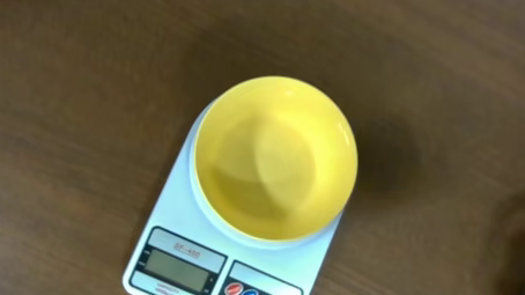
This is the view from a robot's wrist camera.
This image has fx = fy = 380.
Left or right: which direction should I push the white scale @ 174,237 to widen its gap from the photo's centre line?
Left.
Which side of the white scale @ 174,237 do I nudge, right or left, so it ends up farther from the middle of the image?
Right.
